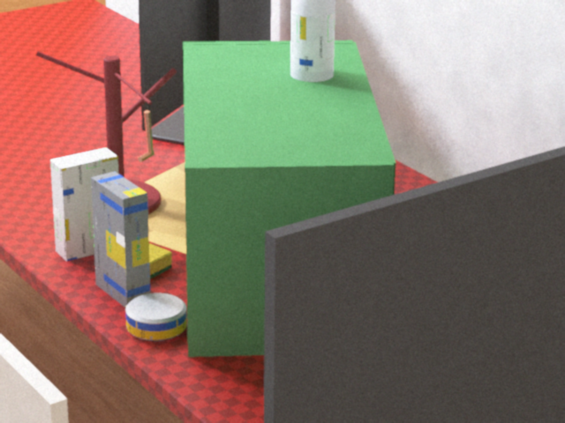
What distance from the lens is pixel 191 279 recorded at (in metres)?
2.01

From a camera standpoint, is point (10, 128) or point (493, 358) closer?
point (493, 358)

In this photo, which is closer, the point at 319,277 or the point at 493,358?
the point at 319,277

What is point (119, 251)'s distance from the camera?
7.068ft

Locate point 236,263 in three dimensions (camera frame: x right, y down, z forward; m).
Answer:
(-0.062, 0.069, 2.004)

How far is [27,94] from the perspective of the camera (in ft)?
9.74

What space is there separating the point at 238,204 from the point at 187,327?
19.6 cm

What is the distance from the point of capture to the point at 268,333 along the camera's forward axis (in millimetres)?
1701

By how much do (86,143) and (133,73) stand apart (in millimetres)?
378

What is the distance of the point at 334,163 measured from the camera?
196.0cm

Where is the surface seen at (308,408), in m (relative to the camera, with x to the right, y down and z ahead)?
(0.030, 0.231, 1.765)

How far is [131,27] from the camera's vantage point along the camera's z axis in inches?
132.21

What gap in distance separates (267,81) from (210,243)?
1.151ft

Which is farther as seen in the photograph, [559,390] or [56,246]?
[56,246]

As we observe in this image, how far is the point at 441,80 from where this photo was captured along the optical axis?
8.571 feet

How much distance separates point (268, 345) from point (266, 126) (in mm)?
456

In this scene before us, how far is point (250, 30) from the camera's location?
9.527 feet
